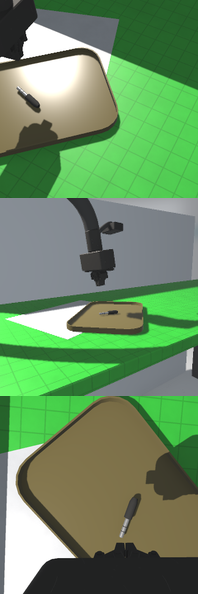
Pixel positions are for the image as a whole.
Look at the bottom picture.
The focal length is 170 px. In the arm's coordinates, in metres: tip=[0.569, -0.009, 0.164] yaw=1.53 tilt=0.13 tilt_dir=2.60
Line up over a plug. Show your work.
Plug: at (128, 514)
Going straight down, the gripper lands at: (117, 528)
Error right in the picture: about 0.015 m
Error up in the picture: about 0.023 m
Picture right, in the arm's axes = (cos(yaw), sin(yaw)) = (cos(1.53), sin(1.53)) = (0.041, 0.999)
Picture up, in the arm's axes = (-sin(yaw), cos(yaw)) = (-0.999, 0.041)
Move = error right * picture right + error up * picture up = 0.015 * (0.041, 0.999) + 0.023 * (-0.999, 0.041) = (-0.022, 0.016) m
Goal = tip + move = (0.569, -0.009) + (-0.022, 0.016) = (0.547, 0.007) m
Length of the move = sqrt((-0.022)^2 + 0.016^2) = 0.027 m
Lined up to begin with (within 0.02 m)? 0.027 >= 0.02, so no
